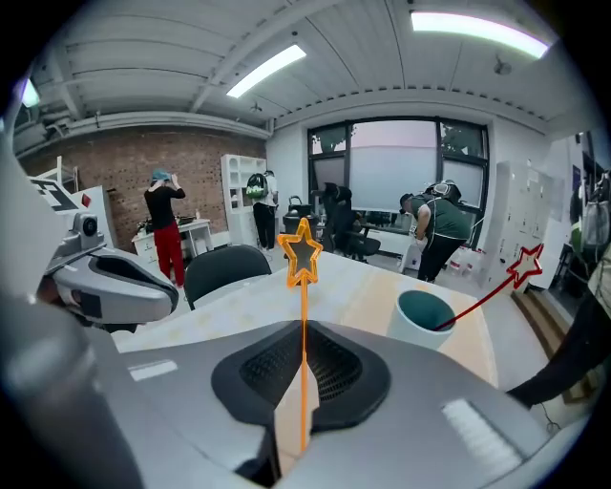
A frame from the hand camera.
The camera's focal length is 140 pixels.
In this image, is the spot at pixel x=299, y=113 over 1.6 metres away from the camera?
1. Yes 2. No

1

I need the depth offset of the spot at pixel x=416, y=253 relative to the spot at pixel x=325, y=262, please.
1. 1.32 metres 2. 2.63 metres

1

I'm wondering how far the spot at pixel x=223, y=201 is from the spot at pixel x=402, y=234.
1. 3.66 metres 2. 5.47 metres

1

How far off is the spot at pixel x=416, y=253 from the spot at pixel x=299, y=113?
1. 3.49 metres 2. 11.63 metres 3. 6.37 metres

1

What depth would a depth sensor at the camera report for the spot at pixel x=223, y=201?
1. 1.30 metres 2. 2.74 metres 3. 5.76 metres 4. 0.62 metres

2

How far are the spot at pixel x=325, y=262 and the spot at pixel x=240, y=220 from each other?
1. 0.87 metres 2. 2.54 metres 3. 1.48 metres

2

